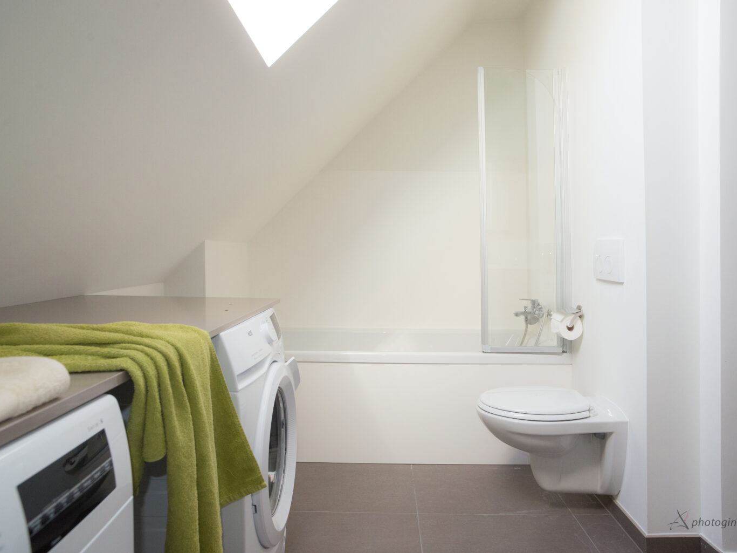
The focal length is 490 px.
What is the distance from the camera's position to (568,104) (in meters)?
2.40

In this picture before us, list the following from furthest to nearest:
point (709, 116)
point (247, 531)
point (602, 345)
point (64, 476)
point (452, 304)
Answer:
point (452, 304), point (602, 345), point (709, 116), point (247, 531), point (64, 476)

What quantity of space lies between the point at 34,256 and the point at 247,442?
0.85m

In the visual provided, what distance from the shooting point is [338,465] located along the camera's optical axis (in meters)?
2.52

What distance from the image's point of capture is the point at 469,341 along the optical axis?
327 centimetres

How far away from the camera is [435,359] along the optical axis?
99.2 inches

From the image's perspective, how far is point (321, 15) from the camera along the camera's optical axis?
5.42 ft

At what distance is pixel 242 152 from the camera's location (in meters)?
2.01

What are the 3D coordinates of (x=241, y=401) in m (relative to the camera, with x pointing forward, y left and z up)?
(1.29, 0.33, -0.33)

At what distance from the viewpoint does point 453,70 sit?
3.42 metres

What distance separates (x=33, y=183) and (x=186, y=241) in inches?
47.9

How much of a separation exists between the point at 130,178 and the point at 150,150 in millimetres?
114

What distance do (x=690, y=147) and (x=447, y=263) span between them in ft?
6.12

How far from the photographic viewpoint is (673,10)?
1.71 m

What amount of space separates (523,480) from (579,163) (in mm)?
1526

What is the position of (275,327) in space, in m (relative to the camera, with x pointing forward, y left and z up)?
(1.75, 0.33, -0.18)

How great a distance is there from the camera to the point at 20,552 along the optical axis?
0.53 m

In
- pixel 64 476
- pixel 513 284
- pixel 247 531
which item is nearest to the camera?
pixel 64 476

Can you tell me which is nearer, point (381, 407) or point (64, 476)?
point (64, 476)

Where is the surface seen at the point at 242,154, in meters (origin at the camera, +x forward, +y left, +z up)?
(2.02, 0.52, 0.50)

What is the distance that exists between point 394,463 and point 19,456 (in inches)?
85.8

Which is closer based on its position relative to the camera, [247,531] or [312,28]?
[247,531]
